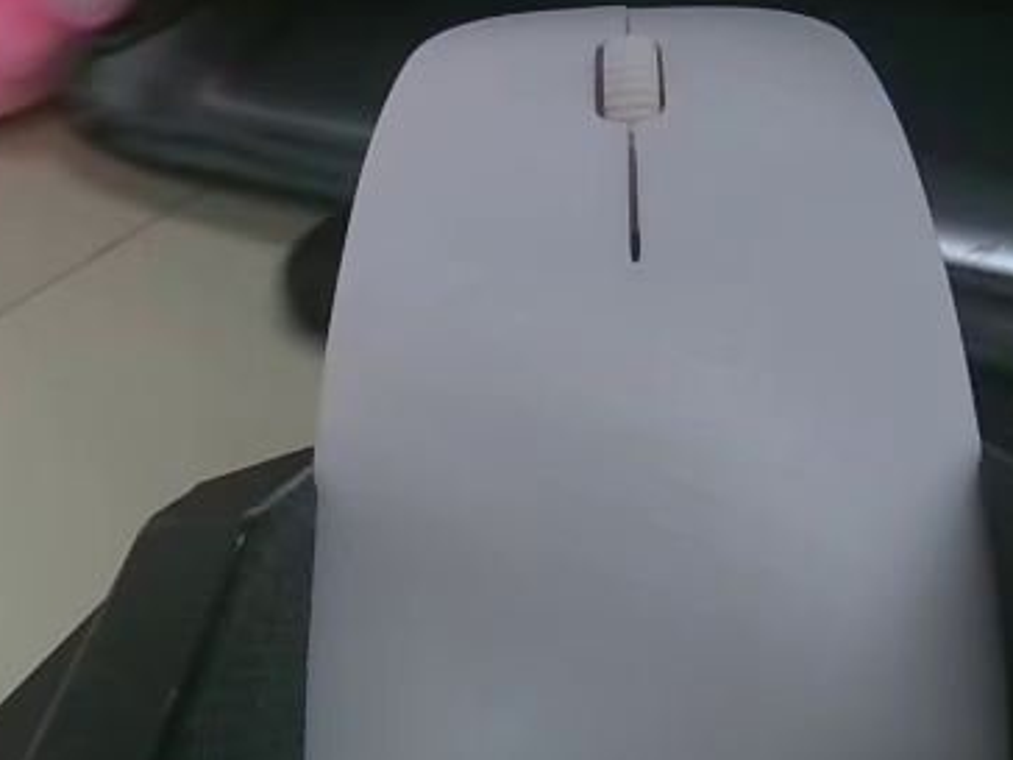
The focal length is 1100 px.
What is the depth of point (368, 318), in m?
0.095
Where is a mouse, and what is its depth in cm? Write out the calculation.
Pixel: (658, 708)
Edges: (318, 505), (980, 505)
Span in the image = 980 - 318 = 662 px
Real span: about 5.2 cm
Depth = focal length * real span / span in the image = 1100 * 5.2 / 662 = 8.6 cm
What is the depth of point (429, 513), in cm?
8.6
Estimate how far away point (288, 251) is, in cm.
28.1
